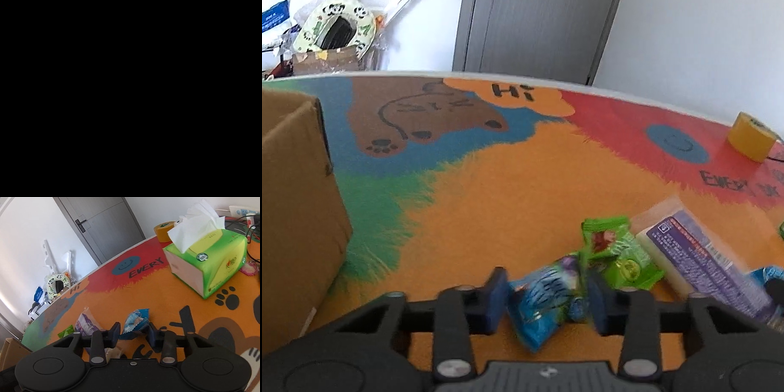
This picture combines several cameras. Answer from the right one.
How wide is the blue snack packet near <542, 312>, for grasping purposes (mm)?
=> 34
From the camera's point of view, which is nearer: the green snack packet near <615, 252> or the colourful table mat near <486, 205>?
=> green snack packet
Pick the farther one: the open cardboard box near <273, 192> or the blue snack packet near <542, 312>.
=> blue snack packet
